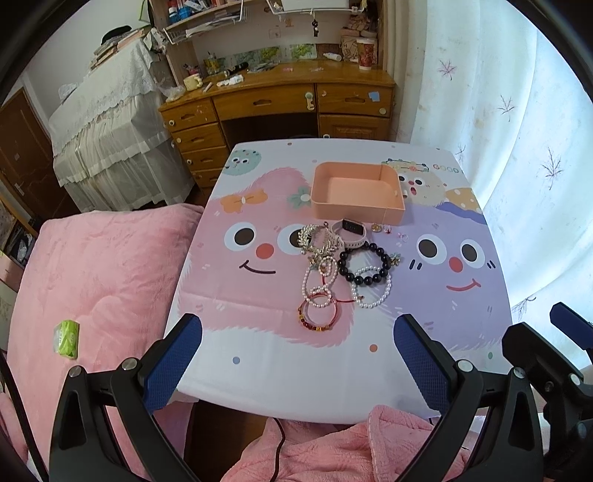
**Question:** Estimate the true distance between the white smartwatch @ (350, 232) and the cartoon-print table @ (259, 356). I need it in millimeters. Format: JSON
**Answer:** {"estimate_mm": 275}

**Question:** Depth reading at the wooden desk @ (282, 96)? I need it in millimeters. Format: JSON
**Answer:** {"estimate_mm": 856}

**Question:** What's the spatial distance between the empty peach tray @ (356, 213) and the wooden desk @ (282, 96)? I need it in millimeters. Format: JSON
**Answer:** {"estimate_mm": 784}

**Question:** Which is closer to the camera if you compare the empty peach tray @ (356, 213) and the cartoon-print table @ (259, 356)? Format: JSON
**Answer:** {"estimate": "cartoon-print table"}

